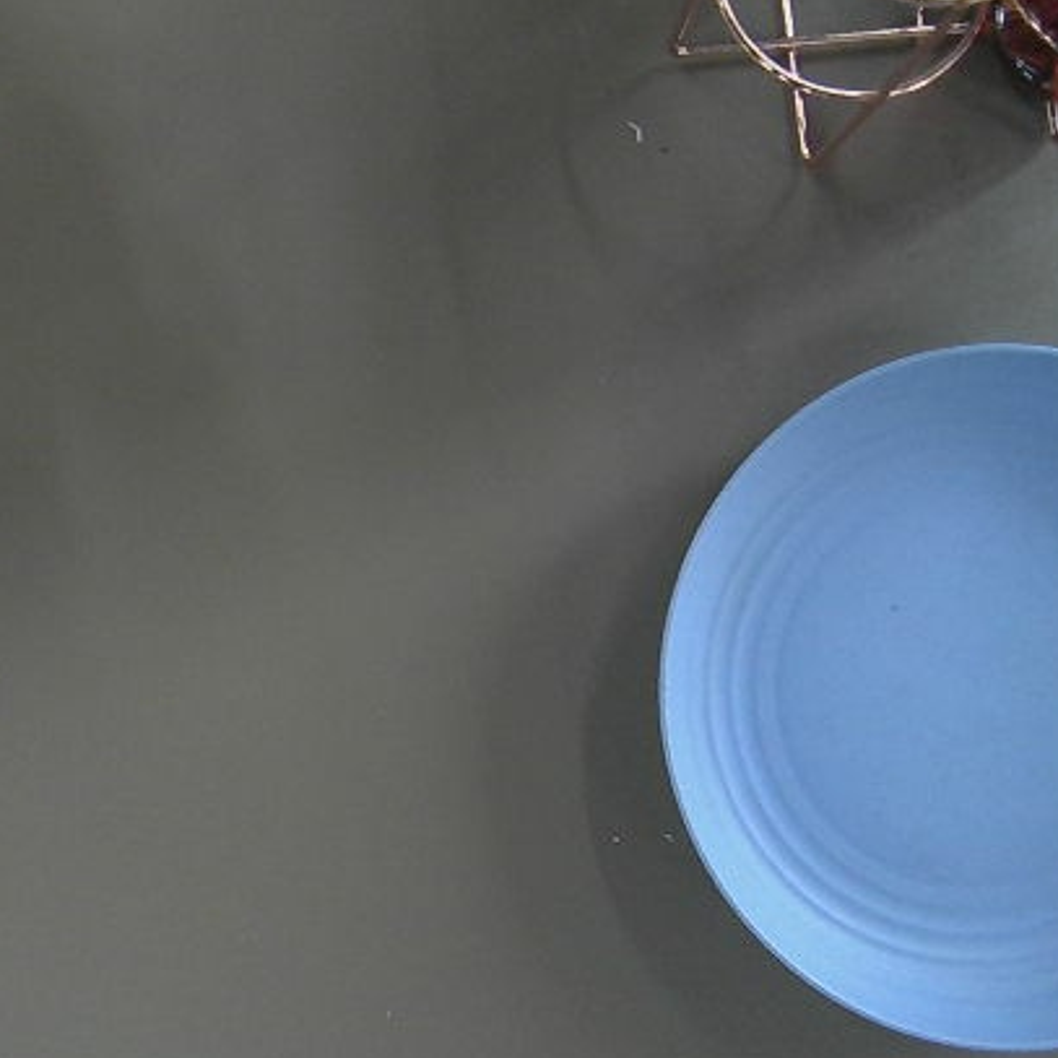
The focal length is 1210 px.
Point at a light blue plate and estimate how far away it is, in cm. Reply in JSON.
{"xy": [963, 658], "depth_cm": 41.1}
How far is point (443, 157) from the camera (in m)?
0.412
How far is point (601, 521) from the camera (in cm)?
41.1
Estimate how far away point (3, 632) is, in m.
0.403
